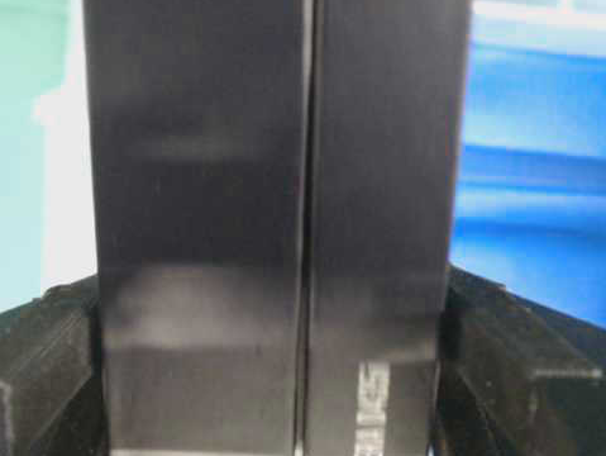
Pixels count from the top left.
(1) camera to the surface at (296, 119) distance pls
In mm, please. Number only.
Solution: 108
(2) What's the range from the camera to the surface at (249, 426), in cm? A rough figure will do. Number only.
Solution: 13
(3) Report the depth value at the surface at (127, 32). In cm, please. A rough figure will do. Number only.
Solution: 10
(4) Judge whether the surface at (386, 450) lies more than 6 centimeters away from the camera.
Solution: Yep.
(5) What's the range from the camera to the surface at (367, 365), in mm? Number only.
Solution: 126
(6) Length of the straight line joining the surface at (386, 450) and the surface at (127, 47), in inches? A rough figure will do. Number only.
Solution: 3
